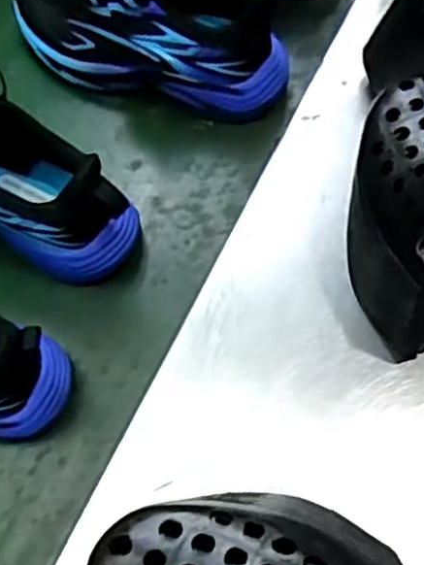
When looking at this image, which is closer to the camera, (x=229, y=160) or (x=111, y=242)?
(x=111, y=242)

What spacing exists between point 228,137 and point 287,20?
109mm

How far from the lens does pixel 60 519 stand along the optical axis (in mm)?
446

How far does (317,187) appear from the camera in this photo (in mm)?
505

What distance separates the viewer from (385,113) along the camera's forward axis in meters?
0.415

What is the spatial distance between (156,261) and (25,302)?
0.092 m

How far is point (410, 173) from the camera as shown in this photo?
15.54 inches

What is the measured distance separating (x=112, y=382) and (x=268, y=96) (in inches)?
9.07

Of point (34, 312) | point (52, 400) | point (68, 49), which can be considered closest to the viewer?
point (52, 400)

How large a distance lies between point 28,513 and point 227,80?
315 millimetres

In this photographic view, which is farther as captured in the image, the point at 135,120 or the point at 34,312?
the point at 135,120

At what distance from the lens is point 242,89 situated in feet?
1.736

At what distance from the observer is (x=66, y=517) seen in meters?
0.444

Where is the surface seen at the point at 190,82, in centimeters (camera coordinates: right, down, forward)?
(-1.4, -13.7, 53.2)

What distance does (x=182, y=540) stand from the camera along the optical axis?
285 mm

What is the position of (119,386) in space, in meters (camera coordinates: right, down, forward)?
(-0.060, 0.068, 0.477)

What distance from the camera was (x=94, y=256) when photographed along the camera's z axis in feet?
1.587

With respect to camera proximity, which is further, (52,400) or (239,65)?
(239,65)

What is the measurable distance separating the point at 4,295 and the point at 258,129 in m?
0.218

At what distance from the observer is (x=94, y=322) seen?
1.648ft

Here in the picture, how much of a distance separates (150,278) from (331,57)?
0.204 meters

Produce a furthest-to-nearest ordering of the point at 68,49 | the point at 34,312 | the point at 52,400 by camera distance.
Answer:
the point at 68,49 → the point at 34,312 → the point at 52,400

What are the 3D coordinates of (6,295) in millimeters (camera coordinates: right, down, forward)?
(-139, 10, 508)
